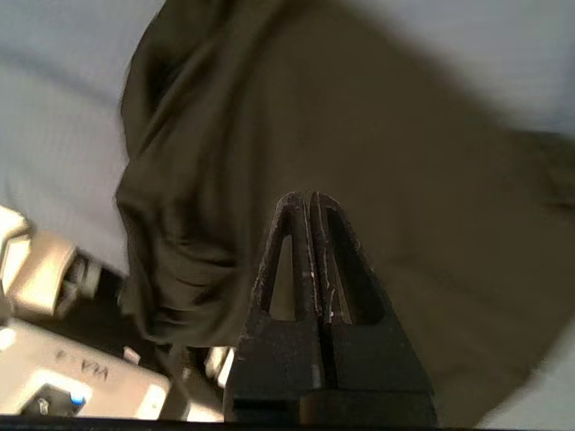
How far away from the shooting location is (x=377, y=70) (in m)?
0.229

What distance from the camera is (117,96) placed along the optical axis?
0.248 meters

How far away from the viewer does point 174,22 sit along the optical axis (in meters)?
0.223

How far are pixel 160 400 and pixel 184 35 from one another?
395 millimetres

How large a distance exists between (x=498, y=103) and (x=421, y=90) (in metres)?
0.044

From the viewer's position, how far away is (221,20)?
224 mm

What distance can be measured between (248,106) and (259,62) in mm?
27

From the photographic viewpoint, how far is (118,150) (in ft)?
0.865

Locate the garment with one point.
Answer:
(368, 119)

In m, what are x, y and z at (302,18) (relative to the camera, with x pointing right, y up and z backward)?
(0.008, 0.115, -0.225)

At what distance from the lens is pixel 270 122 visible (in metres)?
0.247

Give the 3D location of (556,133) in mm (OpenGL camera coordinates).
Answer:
(156, 47, -227)

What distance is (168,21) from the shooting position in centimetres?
22.2

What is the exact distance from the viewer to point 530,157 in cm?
23.3

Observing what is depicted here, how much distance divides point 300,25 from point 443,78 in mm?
88
